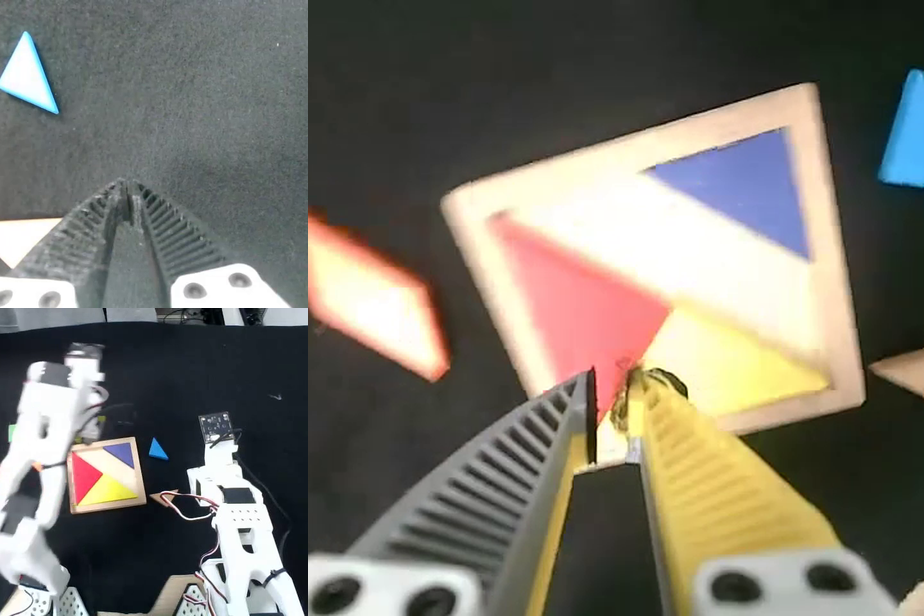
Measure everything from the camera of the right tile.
**what depth is the spot at pixel <868, 210> at
Answer in centimetres. Digits only.**
19.3

**what depth is the dark blue triangle at <738, 187> at
Answer in centimetres. Digits only.**
18.6

**what depth is the square wooden tray at <835, 269> at
Answer in centimetres. Digits only.**
19.8

**what depth is the orange parallelogram at <359, 293> at
Answer in centimetres. Digits only.**
20.4

**what depth is the yellow triangle at <738, 363> at
Answer in centimetres. Digits only.**
21.5

**what depth is the red triangle at <577, 310> at
Answer in centimetres. Digits only.**
20.8

